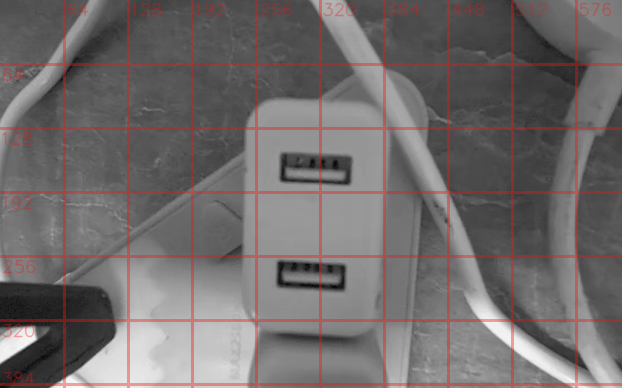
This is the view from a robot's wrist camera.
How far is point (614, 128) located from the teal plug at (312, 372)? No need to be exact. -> That's roughly 12 centimetres.
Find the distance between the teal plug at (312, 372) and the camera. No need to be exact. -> Depth: 7 centimetres.
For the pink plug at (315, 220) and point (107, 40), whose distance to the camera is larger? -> Looks like point (107, 40).
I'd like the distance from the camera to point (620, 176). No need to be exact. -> Depth: 13 centimetres.
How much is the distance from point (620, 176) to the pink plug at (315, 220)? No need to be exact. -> approx 11 centimetres
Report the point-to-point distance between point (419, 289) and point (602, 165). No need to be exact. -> It comes to 7 centimetres.
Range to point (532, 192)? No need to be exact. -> 14 centimetres or so.
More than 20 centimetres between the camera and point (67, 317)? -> No
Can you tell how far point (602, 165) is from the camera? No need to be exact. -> That's 14 centimetres.
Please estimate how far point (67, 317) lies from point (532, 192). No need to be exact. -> Looks like 15 centimetres.
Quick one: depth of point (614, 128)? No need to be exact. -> Maybe 13 centimetres.
